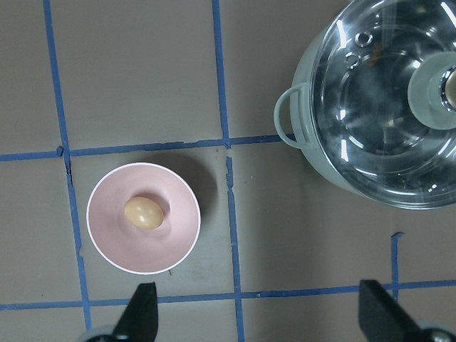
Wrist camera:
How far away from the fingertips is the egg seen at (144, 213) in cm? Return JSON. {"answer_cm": 32.4}
